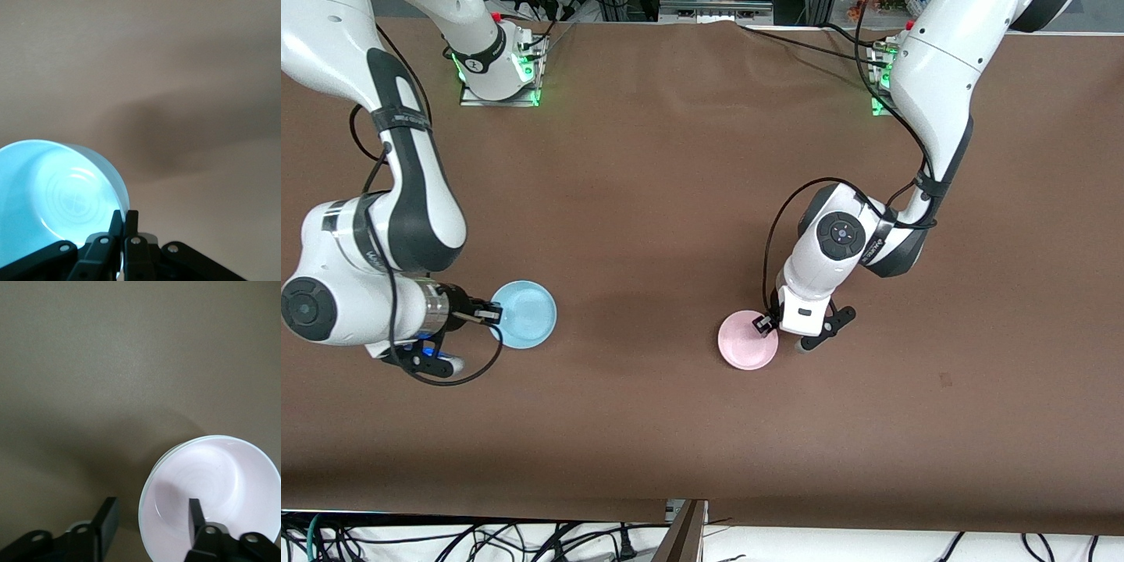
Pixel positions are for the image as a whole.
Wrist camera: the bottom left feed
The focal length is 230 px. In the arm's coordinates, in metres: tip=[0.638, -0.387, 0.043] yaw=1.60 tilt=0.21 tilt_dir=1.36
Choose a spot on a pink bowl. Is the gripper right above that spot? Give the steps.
Pink bowl: pixel (229, 486)
Going straight down, the gripper lands at: (146, 487)
Error right in the picture ≈ 0.078 m
Error up in the picture ≈ -0.004 m
Picture right, in the arm's axes = (cos(yaw), sin(yaw)) = (cos(1.60), sin(1.60)) = (-0.029, 1.000)
Picture up, in the arm's axes = (-sin(yaw), cos(yaw)) = (-1.000, -0.029)
Move = error right × picture right + error up × picture up = 0.078 × (-0.029, 1.000) + (-0.004) × (-1.000, -0.029) = (0.002, 0.078) m
Target = tip + move = (0.638, -0.387) + (0.002, 0.078) = (0.640, -0.309) m
Length of the move = √(0.002² + 0.078²) = 0.078 m
Lined up (within 0.02 m)? 0.078 ≥ 0.02, so no
